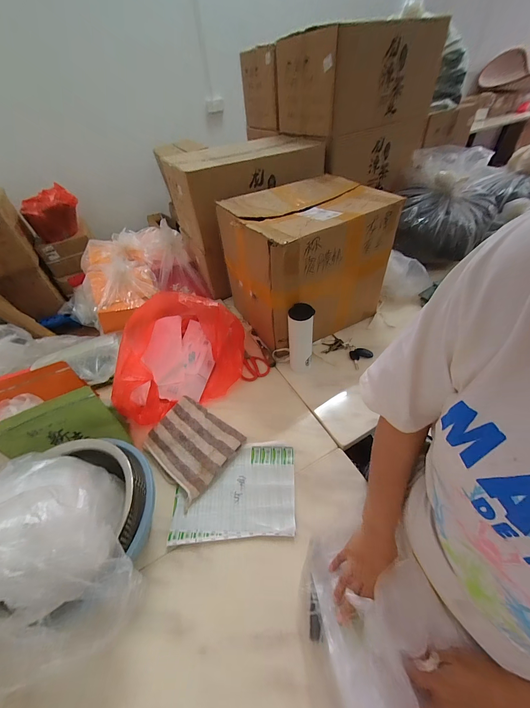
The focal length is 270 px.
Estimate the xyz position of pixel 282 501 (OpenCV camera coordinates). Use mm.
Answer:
(39, 323, 598)

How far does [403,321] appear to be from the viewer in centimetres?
98.0

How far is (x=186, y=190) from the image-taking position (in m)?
0.892

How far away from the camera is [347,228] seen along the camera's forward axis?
27.11 inches

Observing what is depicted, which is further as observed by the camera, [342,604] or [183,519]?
[183,519]

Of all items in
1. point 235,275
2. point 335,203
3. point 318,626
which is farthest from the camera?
point 235,275

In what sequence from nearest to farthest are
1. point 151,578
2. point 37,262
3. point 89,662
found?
point 89,662
point 151,578
point 37,262

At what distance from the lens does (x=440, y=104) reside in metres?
1.228

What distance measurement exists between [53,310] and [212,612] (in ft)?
7.782

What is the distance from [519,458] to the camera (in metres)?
0.202

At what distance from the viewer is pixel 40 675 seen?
0.340 metres

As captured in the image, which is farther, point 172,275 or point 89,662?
point 172,275

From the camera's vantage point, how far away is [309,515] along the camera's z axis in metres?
0.573

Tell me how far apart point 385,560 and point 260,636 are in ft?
0.830

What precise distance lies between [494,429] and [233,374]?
669 mm

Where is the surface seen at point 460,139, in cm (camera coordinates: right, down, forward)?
(99.8, -109.6, 139.1)

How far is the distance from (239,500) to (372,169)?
134.7 centimetres

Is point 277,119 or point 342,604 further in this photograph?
point 277,119

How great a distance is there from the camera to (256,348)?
94.1 cm

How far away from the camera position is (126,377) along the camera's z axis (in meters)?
0.634

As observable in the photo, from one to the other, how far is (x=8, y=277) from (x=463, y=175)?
8.784 feet

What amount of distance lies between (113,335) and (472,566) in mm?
1092

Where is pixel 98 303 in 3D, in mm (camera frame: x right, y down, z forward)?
(-613, -187, 1005)
